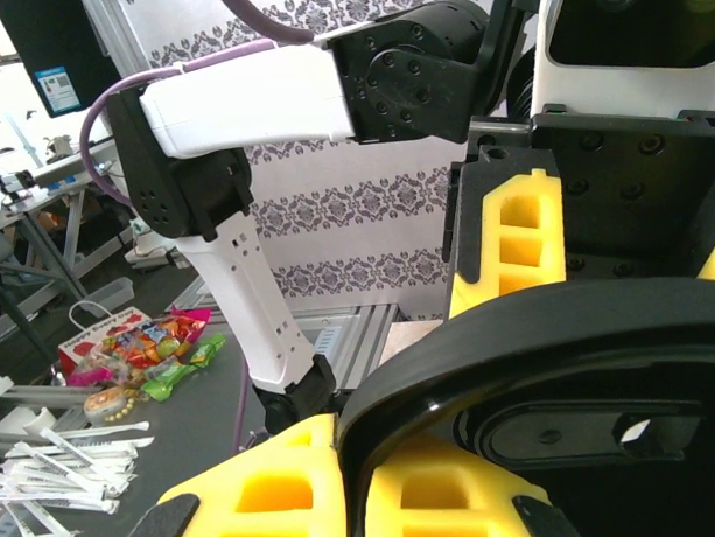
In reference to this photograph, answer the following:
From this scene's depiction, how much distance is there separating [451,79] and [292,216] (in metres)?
0.598

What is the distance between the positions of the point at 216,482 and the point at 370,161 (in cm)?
66.1

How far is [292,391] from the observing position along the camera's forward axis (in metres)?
0.488

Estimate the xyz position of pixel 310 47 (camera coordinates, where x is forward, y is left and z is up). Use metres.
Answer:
(0.245, 0.025, 0.118)

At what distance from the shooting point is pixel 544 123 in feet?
0.435

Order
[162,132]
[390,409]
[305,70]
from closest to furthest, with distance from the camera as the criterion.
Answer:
[390,409] < [305,70] < [162,132]

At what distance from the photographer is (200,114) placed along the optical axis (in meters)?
0.316

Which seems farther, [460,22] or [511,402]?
[460,22]

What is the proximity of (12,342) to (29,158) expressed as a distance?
1.296m

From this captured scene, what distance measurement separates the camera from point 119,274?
11.084 feet

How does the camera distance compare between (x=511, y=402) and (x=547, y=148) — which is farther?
(x=547, y=148)

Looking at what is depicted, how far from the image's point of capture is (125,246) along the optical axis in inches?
143.24

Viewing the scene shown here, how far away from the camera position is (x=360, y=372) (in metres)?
0.701

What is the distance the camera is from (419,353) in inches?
2.49

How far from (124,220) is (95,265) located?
1.457 feet

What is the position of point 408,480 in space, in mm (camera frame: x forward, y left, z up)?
(69, -8, -32)

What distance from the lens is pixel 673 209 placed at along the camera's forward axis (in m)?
0.139

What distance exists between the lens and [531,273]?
100 mm

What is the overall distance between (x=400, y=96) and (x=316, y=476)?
19.8 cm

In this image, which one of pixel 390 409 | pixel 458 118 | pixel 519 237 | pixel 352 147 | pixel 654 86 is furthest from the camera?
pixel 352 147

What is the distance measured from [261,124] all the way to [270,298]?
0.206 meters

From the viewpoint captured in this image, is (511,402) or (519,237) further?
(519,237)

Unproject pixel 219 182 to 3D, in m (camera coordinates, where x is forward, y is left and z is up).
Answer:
(0.393, 0.118, 0.073)
